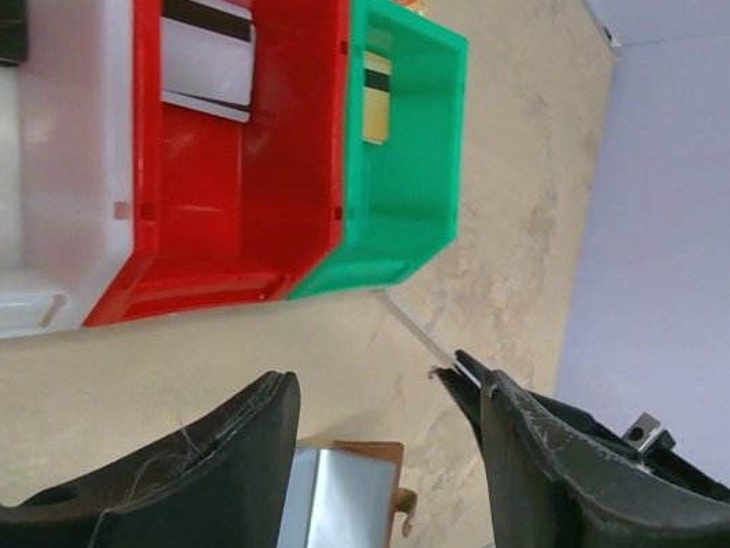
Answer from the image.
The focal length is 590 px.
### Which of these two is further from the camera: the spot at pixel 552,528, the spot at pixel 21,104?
spot at pixel 21,104

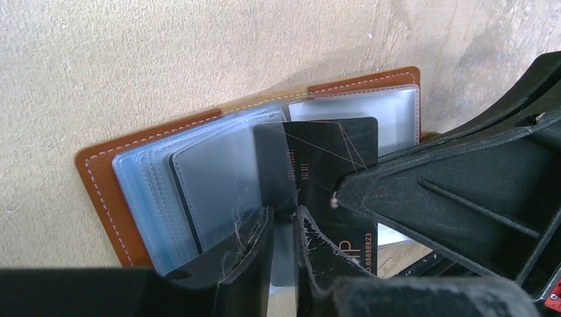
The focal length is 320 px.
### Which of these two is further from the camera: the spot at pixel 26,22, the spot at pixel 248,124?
spot at pixel 248,124

